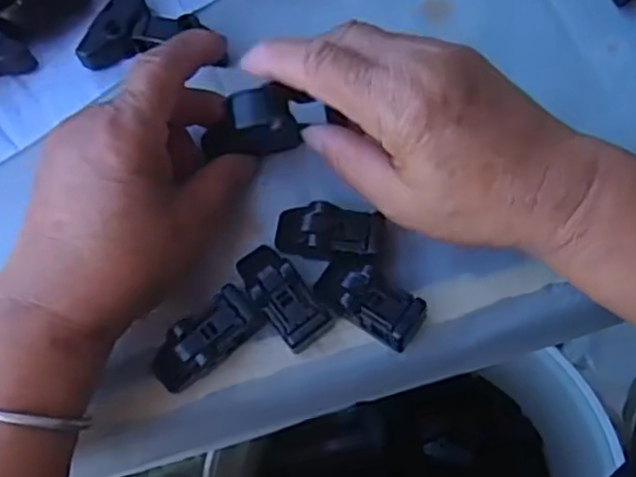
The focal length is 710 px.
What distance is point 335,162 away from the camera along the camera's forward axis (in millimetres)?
304

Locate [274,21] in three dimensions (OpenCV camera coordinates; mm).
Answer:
(-23, -114, 376)

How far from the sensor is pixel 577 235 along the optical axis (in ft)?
0.86

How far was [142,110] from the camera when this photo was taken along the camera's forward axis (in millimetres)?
288

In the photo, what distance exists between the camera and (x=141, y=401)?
31.9 centimetres

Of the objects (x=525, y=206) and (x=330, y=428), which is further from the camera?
(x=330, y=428)

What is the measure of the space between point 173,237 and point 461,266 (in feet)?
0.42

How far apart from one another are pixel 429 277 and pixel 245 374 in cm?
9.3

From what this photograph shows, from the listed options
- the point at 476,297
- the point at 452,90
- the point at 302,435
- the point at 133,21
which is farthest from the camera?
the point at 302,435

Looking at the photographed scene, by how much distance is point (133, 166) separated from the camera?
0.924 ft

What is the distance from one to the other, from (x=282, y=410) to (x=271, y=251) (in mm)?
77

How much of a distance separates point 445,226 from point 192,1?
0.654 ft

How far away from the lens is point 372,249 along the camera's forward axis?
1.041 feet

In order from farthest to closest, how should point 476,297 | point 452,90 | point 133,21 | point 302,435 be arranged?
point 302,435 → point 133,21 → point 476,297 → point 452,90

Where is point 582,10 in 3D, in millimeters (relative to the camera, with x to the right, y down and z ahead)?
(142, -122, 370)

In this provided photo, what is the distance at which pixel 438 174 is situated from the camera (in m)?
0.26

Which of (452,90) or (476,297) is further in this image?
(476,297)

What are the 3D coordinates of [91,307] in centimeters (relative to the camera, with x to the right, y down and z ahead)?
(-8.3, 2.6, 27.3)

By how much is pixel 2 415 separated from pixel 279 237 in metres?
0.13

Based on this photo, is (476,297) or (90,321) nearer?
(90,321)

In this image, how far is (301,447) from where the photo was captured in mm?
644

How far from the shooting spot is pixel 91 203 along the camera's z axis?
0.28m

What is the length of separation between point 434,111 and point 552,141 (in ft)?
0.17
